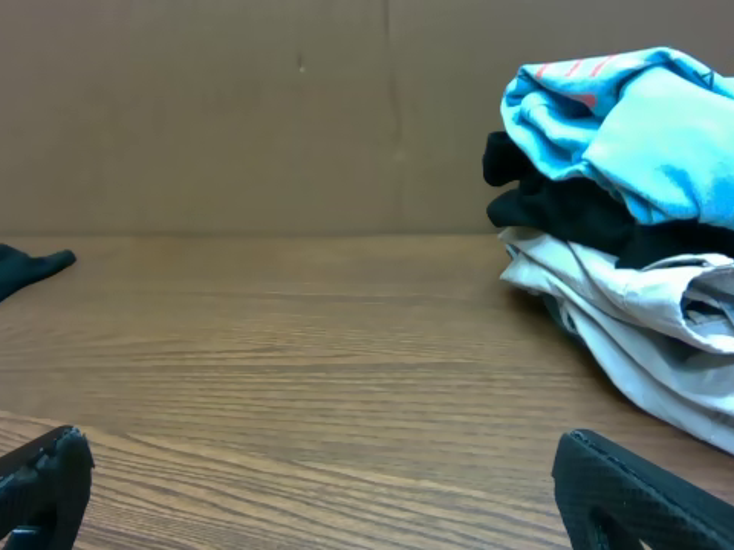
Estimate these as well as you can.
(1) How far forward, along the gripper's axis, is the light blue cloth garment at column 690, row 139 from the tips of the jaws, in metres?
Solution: 0.21 metres.
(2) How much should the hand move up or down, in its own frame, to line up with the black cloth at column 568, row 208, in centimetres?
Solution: Down by 4 centimetres.
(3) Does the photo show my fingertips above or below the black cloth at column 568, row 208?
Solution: Below.
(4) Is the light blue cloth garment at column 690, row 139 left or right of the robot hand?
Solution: Right.
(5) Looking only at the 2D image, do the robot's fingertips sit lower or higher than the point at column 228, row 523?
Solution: Higher.
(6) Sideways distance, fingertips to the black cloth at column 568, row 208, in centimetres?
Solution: Right by 18 centimetres.
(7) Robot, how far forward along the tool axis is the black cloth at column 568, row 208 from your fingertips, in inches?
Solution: 11 inches.
